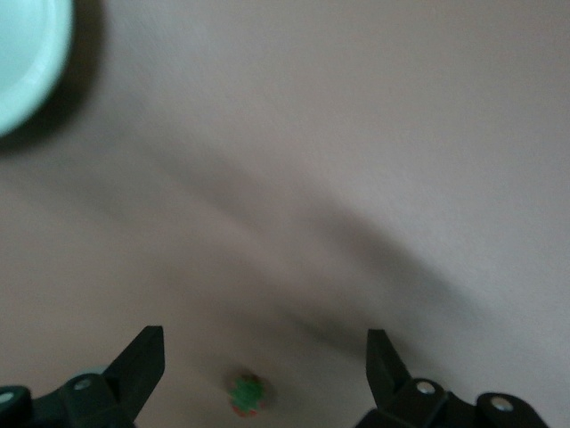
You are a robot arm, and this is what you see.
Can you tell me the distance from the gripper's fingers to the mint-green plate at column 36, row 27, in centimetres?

25.5

